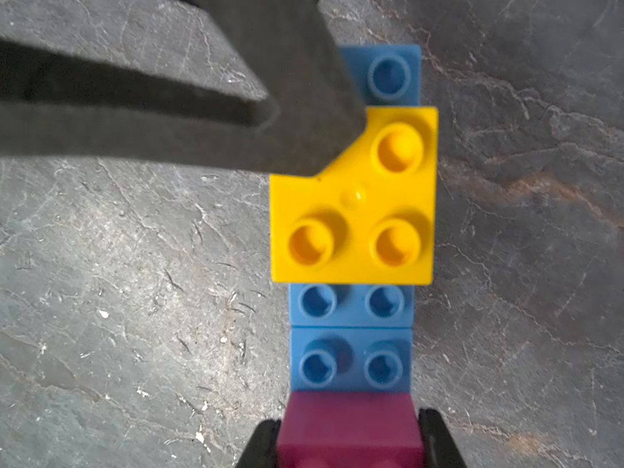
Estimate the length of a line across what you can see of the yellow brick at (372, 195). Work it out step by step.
Real size: about 3.2 cm
Endpoints: (269, 194), (435, 196)
Size in the image = sqrt((435 - 269)^2 + (196 - 194)^2) = 166 px
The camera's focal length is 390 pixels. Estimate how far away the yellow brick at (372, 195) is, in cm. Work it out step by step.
Depth = focal length * real size / size in the image = 390 * 3.2 / 166 = 7.5 cm
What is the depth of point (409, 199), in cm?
7.6
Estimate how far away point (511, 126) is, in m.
0.164
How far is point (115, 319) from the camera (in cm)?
18.1
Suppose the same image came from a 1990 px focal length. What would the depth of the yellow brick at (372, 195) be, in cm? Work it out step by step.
Depth = focal length * real size / size in the image = 1990 * 3.2 / 166 = 38.4 cm
